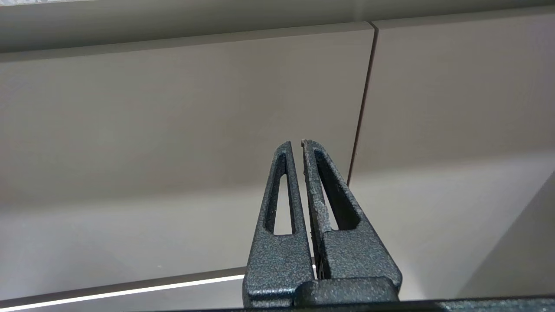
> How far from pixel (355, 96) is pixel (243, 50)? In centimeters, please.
around 8.8 centimeters
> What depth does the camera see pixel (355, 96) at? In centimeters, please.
around 20.7 centimeters
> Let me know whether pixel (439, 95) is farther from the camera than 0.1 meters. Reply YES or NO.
YES
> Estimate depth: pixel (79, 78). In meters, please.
around 0.171 meters
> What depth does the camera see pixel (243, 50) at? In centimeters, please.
around 17.3 centimeters
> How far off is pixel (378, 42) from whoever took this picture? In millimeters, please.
around 181 millimeters
